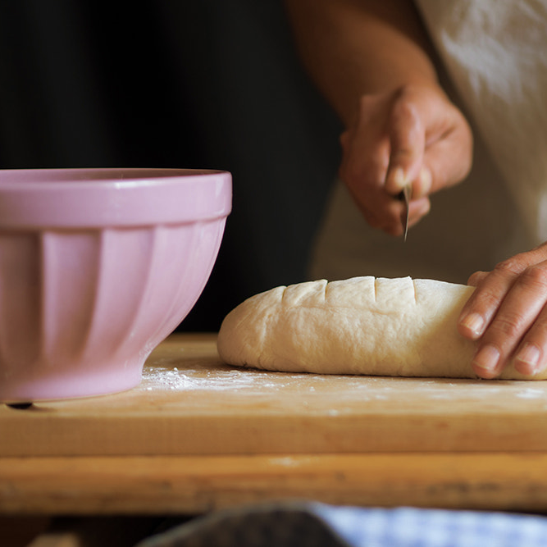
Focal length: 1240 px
The image puts the bread dough loaf at [381, 332] at a depth of twenty-eight inches.
From the camera's viewpoint, the closer of the surface at [440, 111] and the small knife at [407, 206] is the small knife at [407, 206].
Relative to the camera, the surface at [62, 329] sits at a depth of twenty-five inches.
In this image, the depth of the surface at [8, 261] is roughly twenty-four inches.
In this image, the depth of the surface at [83, 388] is roughly twenty-six inches.
The direct distance between the small knife at [407, 206] and the surface at [62, 329] works out to eleven inches.
The surface at [8, 261] and the bread dough loaf at [381, 332] are eight inches apart.
